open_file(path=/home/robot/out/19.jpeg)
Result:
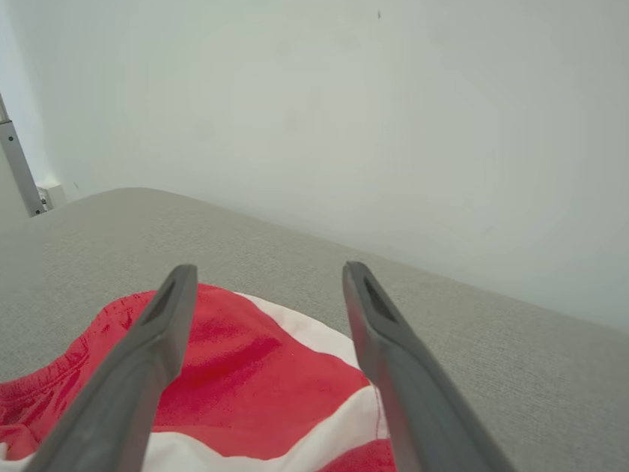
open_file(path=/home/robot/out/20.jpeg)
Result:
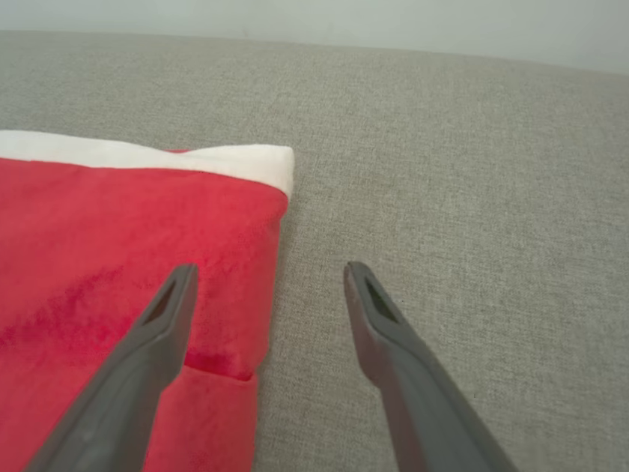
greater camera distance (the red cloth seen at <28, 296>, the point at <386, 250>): the point at <386, 250>
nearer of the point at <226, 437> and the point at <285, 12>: the point at <226, 437>
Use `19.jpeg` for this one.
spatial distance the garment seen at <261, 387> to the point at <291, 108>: 449 millimeters
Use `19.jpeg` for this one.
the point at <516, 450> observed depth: 215 millimeters
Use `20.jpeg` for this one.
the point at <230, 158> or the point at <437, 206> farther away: the point at <437, 206>
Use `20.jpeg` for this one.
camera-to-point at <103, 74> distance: 280 millimeters
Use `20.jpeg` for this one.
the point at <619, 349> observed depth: 153 millimeters
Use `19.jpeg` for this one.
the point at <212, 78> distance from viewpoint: 631 millimeters
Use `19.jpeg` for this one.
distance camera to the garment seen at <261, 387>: 236 millimeters
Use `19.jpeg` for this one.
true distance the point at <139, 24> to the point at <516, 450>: 818 millimeters
